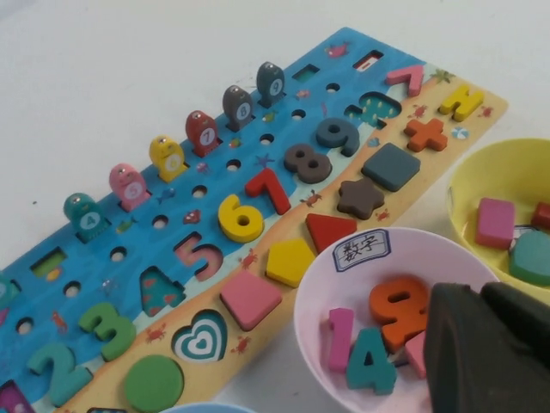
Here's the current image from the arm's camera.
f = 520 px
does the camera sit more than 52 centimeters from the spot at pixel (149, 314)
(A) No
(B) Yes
A

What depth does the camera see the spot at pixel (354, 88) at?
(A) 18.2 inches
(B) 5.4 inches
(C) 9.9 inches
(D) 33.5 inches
A

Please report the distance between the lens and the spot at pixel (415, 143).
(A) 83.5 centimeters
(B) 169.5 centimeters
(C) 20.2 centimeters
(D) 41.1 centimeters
D

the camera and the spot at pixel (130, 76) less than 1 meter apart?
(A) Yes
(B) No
A

